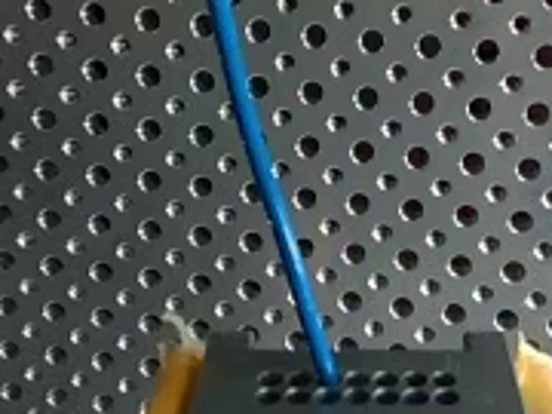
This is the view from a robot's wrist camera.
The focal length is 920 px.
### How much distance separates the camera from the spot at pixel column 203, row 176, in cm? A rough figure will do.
35

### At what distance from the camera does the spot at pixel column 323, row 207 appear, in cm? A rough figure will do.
34

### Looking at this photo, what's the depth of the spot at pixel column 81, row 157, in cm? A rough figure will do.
36

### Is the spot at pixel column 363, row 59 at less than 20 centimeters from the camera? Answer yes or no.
no

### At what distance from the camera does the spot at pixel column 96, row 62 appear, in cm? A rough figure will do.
35

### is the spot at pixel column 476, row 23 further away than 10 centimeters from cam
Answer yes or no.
yes

